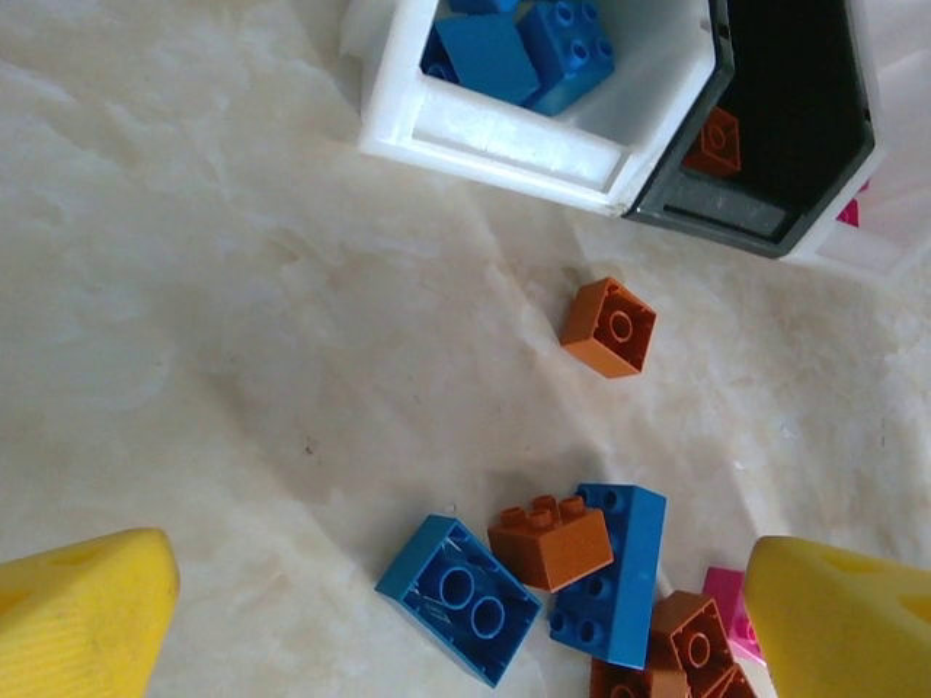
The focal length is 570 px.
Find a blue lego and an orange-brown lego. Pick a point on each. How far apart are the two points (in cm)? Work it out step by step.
Blue lego: pixel (444, 580), depth ≈ 18.8 cm
Orange-brown lego: pixel (554, 544), depth ≈ 19.7 cm
Gap across the image ≈ 3.9 cm
Depth gap = 19.7 - 18.8 = 0.9 cm
Total distance = sqrt(gap across the image^2 + depth gap^2) = sqrt(3.9^2 + 0.9^2) = 4.0 cm
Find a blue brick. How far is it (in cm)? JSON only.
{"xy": [570, 50], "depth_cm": 22.3}
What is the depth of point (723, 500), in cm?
29.3
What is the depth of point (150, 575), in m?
0.09
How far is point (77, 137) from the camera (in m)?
0.17
